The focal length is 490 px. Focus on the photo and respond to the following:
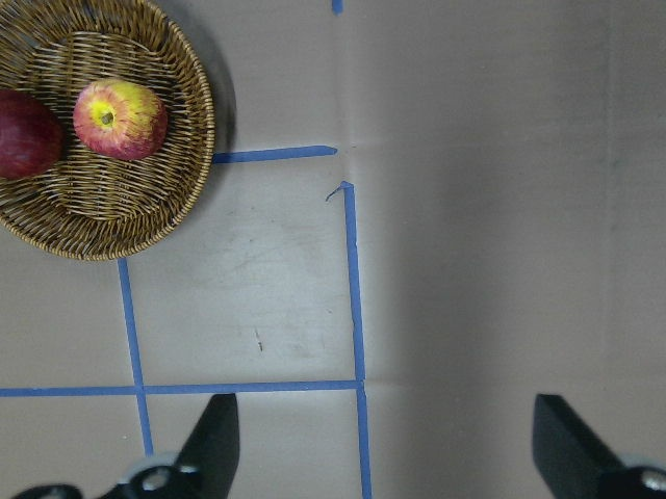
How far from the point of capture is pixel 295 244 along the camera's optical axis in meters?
0.479

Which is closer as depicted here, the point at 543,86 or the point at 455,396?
the point at 543,86

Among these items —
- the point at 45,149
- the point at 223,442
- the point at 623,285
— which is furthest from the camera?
the point at 623,285

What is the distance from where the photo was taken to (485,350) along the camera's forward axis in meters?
0.485

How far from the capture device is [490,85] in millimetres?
435

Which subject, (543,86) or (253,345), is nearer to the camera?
(543,86)

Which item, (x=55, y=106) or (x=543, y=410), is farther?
(x=55, y=106)

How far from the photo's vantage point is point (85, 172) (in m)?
0.475

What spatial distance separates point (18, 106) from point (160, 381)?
0.970 ft

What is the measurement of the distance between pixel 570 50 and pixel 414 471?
1.440 feet

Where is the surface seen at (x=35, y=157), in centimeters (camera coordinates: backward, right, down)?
(-42.7, -27.1, -8.1)

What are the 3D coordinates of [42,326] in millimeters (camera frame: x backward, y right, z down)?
(-517, -321, 83)

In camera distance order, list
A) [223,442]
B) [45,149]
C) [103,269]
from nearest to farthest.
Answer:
[223,442] < [45,149] < [103,269]

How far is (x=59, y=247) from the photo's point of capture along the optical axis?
1.499 ft

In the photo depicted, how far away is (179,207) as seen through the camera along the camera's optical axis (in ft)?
1.474

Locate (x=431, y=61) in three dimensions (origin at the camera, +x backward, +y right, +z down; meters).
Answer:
(-0.435, 0.080, -0.168)

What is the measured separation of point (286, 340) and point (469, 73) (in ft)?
1.020

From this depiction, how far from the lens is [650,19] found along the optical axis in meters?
0.414

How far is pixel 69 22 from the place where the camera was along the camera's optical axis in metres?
0.444

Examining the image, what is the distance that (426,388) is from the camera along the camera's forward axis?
0.497 m

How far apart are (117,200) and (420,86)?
0.311 m

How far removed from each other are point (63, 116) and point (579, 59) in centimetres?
48.1

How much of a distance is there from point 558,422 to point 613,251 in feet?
1.288
